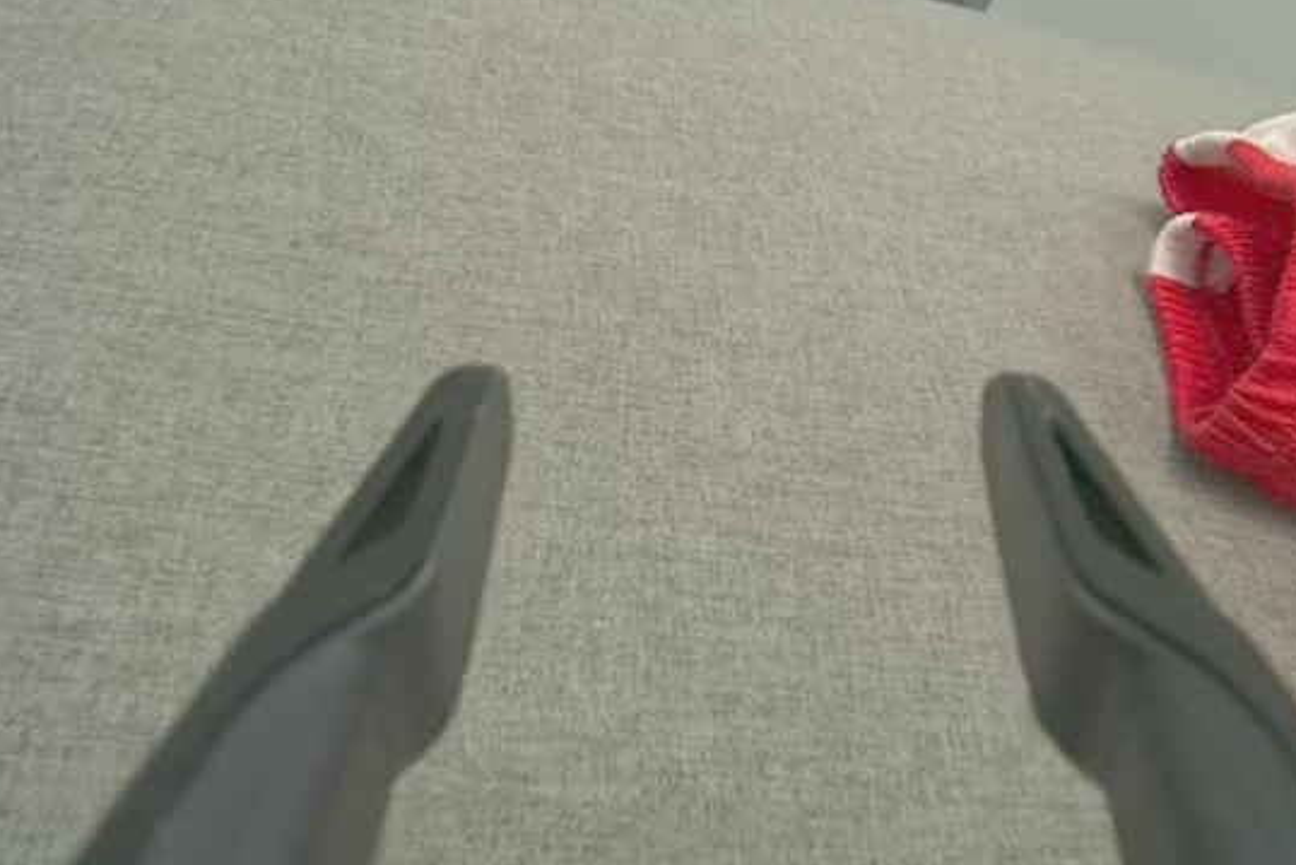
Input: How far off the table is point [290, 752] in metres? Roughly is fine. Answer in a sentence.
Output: It's 0.09 metres up.
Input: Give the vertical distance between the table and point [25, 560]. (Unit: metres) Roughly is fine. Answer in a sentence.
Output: Its height is 0.00 metres.
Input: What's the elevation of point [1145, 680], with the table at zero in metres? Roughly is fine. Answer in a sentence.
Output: It's 0.10 metres up.
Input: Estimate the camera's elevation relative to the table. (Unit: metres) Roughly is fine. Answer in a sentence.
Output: It's 0.16 metres up.
